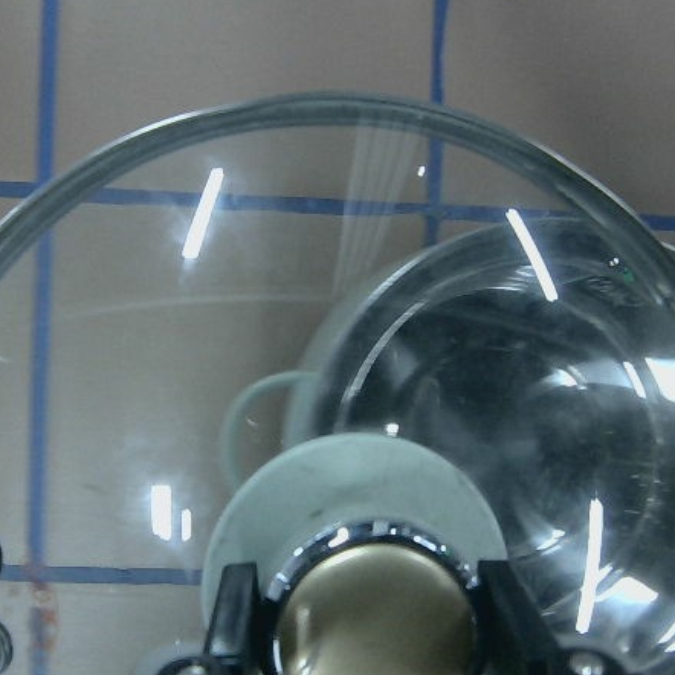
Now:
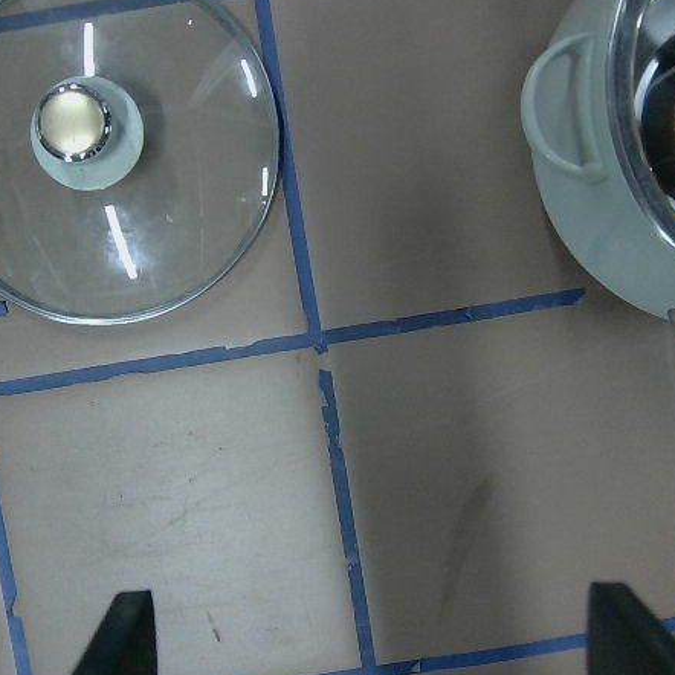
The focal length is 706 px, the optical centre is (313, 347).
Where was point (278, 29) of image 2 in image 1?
[57, 241]
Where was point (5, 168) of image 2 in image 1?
out of view
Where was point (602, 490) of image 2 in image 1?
out of view
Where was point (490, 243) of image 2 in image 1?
hidden
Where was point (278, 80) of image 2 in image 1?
[47, 293]
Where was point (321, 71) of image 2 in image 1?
[94, 293]
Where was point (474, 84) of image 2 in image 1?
[252, 339]
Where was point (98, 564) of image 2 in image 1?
out of view
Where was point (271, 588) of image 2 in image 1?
out of view
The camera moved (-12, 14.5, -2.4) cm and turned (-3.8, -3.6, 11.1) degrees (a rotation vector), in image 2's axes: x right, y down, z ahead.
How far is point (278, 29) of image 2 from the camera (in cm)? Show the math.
In image 1: (57, 241)
Lens distortion: small
Without the rotation = (57, 241) rotated by (3.8, 3.6, -11.1) degrees = (84, 242)
Parallax in y = 242 − 29 = 213 px
Pixels from centre = 242 − 347 = -105 px
Depth = (focal length × move down − pixels from centre × move ahead) ÷ parallax = (706 × 14.5 − (-105) × (-2.4)) ÷ 213 = (10237 − 252) ÷ 213 = 9985 ÷ 213 = 46.9 cm
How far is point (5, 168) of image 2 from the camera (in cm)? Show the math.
In image 1: out of view, so can't triangulate
Depth by eye ≈ 47.3 cm
